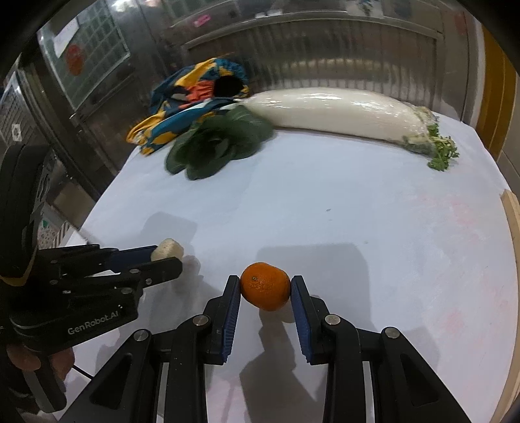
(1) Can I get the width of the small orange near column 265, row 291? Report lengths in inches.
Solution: My estimate is 1.3 inches.
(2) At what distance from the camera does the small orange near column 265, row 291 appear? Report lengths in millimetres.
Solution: That's 110 millimetres.
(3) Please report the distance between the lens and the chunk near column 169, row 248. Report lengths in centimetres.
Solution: The depth is 16.2 centimetres.
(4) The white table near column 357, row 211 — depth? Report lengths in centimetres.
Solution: Roughly 17.7 centimetres.
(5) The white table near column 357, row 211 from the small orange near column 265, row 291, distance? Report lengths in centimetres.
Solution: About 12.4 centimetres apart.
